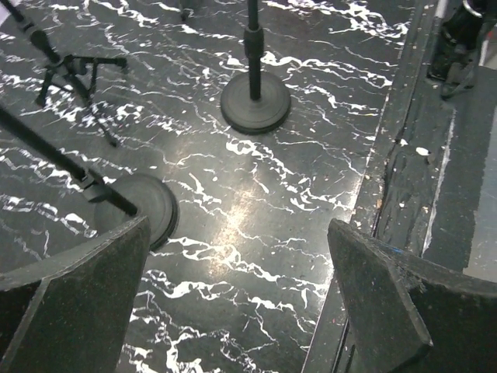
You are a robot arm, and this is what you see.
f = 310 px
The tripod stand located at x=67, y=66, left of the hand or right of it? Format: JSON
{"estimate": "left"}
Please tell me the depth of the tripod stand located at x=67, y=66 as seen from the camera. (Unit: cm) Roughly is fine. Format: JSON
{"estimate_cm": 41}
